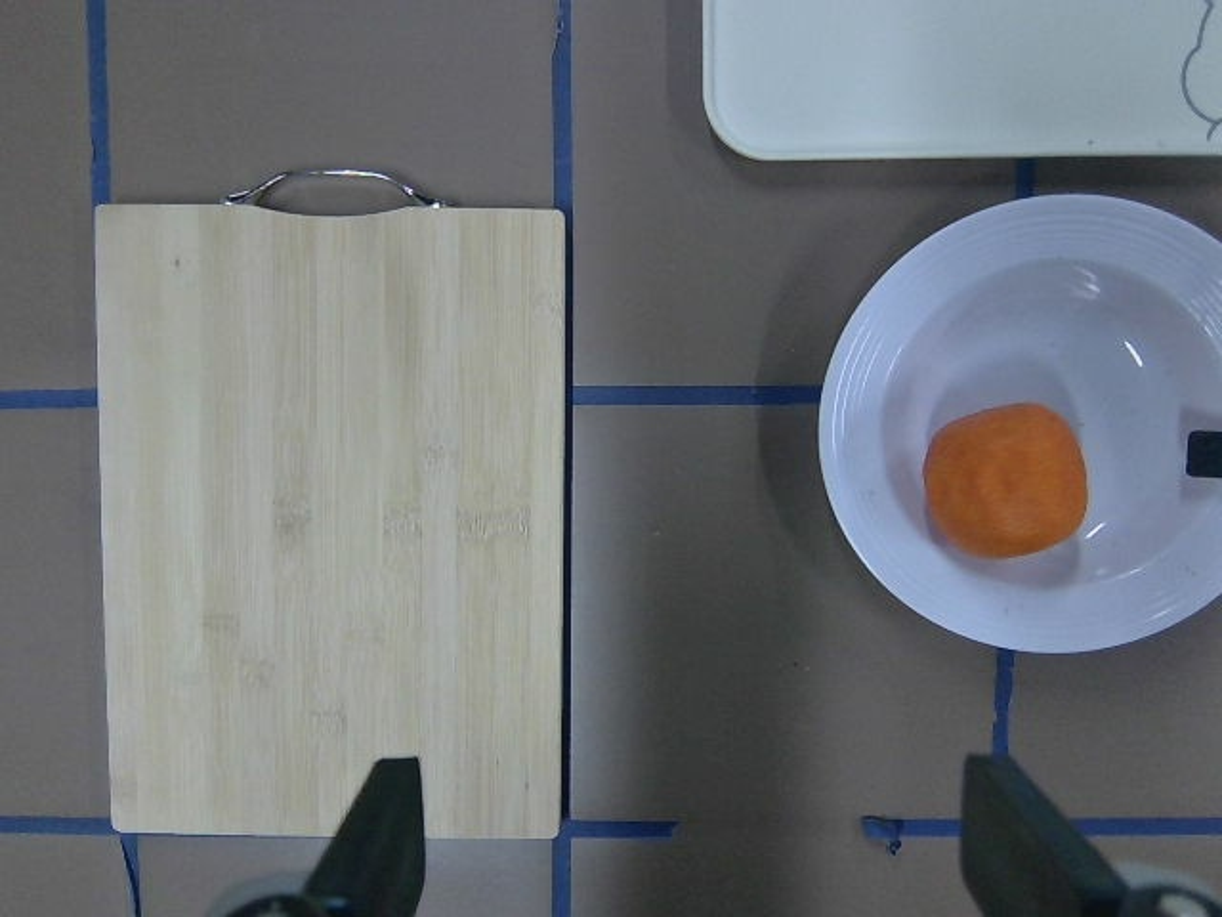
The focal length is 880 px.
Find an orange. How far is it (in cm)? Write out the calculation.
Position in the image: (1003, 467)
Edge pixels: (991, 410), (1020, 554)
Size in pixels = sqrt((1020 - 991)^2 + (554 - 410)^2) = 147 px
Real size: about 7.2 cm
Depth = focal length * real size / size in pixels = 880 * 7.2 / 147 = 43.1 cm
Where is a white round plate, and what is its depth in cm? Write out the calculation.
Position in the image: (1075, 304)
Edge pixels: (1020, 201), (1020, 648)
Size in pixels = 648 - 201 = 447 px
Real size: about 22.2 cm
Depth = focal length * real size / size in pixels = 880 * 22.2 / 447 = 43.7 cm
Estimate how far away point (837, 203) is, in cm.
45.8
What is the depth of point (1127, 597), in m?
0.451
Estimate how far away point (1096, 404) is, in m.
0.465
